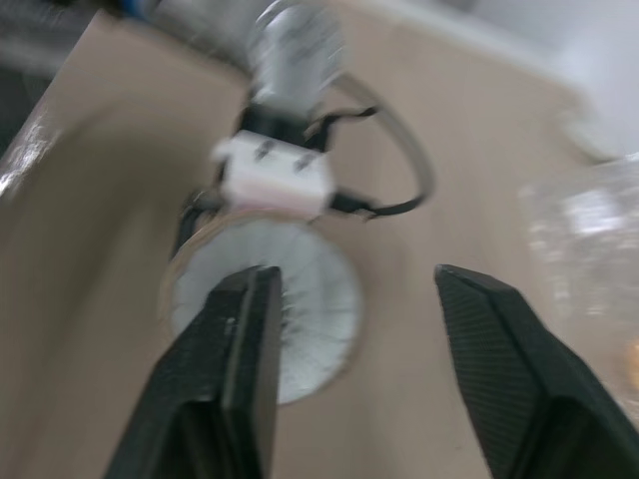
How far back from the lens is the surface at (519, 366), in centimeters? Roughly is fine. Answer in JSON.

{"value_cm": 6}

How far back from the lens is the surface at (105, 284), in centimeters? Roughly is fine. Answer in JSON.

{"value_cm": 24}

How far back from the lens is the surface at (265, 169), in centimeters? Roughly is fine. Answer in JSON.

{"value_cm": 18}

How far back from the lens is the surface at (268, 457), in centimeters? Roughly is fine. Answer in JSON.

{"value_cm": 7}

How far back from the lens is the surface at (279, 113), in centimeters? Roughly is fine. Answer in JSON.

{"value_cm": 22}

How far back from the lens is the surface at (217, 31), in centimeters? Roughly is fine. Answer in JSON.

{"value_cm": 24}

